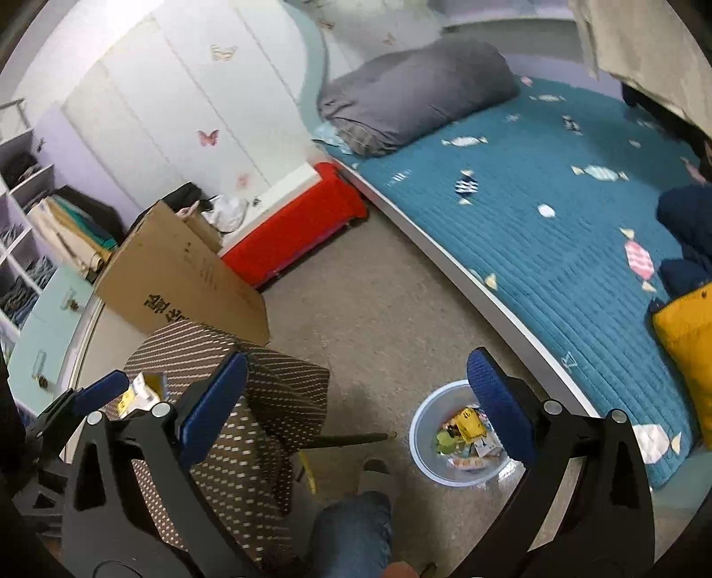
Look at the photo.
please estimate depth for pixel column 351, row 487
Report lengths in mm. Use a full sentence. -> Pixel column 351, row 487 is at a depth of 703 millimeters.
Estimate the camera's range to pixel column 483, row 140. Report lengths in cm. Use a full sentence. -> The z-distance from the camera to pixel column 483, row 140 is 81.2 centimeters.
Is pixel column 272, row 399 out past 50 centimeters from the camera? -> No.
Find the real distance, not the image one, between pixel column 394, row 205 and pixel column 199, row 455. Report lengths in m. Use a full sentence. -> Pixel column 394, row 205 and pixel column 199, row 455 sit about 0.836 meters from each other.
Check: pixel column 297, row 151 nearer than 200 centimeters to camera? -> Yes.
